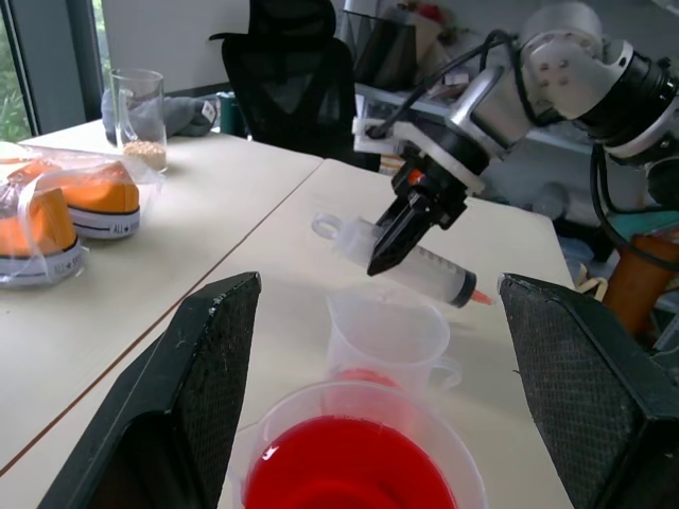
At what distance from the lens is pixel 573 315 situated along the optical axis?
7.1cm

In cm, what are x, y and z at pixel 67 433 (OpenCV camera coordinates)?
(-16.7, 10.8, 25.2)

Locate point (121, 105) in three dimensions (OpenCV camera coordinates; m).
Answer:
(-0.280, -0.193, 0.526)

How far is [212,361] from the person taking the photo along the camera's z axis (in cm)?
7.0

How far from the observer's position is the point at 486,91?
0.975ft

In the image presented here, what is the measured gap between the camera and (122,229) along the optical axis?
413 millimetres

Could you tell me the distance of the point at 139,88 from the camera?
1.736 ft

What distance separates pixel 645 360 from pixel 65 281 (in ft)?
1.364

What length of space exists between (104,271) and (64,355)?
4.07 inches

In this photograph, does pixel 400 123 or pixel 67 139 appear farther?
pixel 67 139

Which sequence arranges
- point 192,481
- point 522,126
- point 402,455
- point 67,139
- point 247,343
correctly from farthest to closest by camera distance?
point 67,139, point 522,126, point 402,455, point 247,343, point 192,481

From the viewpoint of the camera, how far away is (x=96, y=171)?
0.383 metres

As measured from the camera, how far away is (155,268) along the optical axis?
0.399 m

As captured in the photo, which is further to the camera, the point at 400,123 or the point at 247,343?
the point at 400,123

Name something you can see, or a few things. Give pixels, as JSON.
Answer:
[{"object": "dark office chair", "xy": [298, 74]}]

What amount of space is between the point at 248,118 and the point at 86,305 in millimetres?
897

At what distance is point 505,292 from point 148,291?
344 millimetres

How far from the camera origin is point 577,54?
0.891 feet
